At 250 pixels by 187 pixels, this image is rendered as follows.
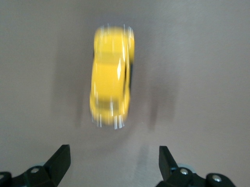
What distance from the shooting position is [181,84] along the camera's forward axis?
18.6cm

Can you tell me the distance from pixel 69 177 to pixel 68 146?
79mm

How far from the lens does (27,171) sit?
0.337ft

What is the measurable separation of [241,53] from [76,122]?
0.221m

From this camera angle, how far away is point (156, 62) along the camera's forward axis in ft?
0.613

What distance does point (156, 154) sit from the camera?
0.190 meters

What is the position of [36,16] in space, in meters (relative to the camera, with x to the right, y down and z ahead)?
(-0.117, -0.102, 0.195)

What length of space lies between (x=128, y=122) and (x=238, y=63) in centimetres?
15.2

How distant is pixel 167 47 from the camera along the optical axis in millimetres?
185

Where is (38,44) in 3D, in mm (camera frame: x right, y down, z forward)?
(-115, -66, 196)

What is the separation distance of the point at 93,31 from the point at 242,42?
18.2 centimetres

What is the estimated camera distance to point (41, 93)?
0.197 meters

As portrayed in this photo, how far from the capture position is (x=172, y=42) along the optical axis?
0.185 metres

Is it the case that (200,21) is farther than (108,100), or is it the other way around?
(200,21)

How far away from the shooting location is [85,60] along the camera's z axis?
0.192 metres

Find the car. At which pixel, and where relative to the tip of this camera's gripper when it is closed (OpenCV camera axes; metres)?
[112, 92], offset (-0.002, -0.061, -0.021)

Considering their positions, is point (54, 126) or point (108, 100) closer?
point (108, 100)
